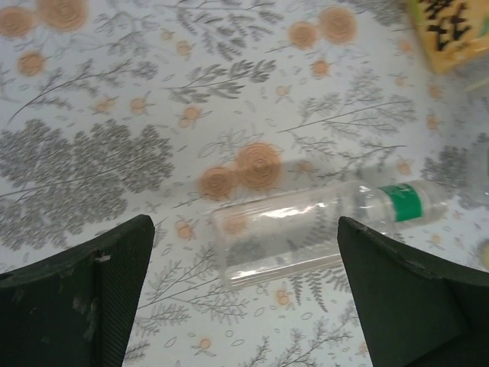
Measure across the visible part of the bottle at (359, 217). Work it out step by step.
Physical size: about 20.7 cm
Opposite edges: (215, 251), (446, 198)
Apparent size = sqrt((446 - 215)^2 + (251 - 198)^2) = 237 px
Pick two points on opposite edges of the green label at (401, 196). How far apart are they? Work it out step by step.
Physical size: about 3.1 cm
Opposite edges: (395, 185), (412, 218)
Apparent size = sqrt((412 - 395)^2 + (218 - 185)^2) = 37 px
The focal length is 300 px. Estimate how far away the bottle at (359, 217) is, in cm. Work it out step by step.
Distance = focal length * physical size / apparent size = 300 * 20.7 / 237 = 26.2 cm
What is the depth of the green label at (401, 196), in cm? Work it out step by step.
Distance = focal length * physical size / apparent size = 300 * 3.1 / 37 = 25.1 cm
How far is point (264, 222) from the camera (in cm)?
27.6
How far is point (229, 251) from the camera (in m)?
0.268
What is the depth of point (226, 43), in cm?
28.5
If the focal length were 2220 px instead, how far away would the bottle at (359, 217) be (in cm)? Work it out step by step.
Distance = focal length * physical size / apparent size = 2220 * 20.7 / 237 = 193.9 cm
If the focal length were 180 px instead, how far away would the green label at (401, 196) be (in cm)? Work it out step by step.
Distance = focal length * physical size / apparent size = 180 * 3.1 / 37 = 15.1 cm
